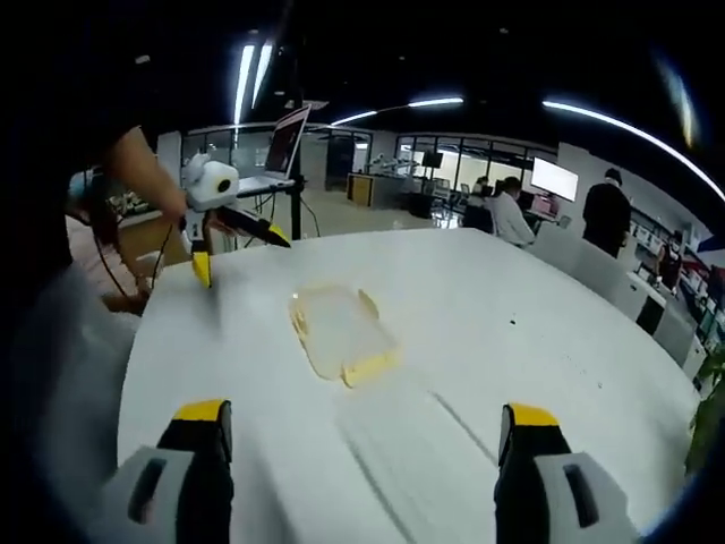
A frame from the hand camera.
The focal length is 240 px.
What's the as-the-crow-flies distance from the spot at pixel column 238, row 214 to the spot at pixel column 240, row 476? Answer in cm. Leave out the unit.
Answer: 34.9
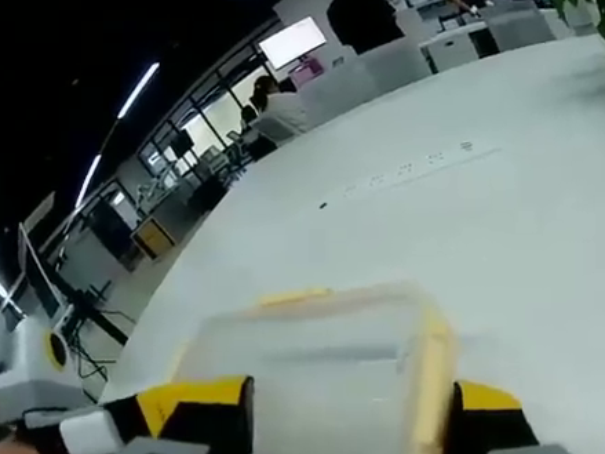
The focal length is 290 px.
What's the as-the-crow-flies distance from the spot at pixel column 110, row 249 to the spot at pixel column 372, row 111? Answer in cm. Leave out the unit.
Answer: 637.1
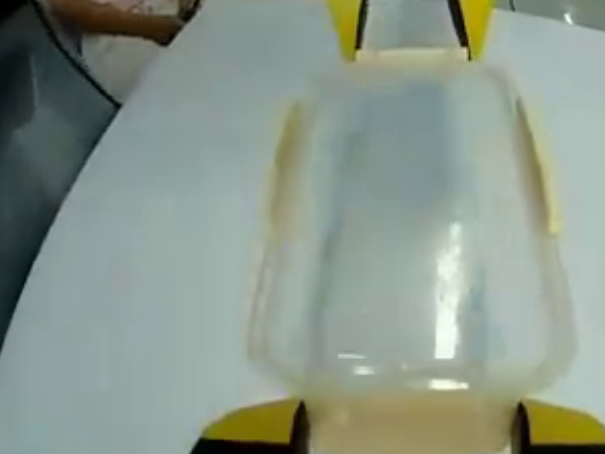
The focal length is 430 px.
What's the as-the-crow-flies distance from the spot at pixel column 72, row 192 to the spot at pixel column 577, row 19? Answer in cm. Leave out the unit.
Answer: 276.3
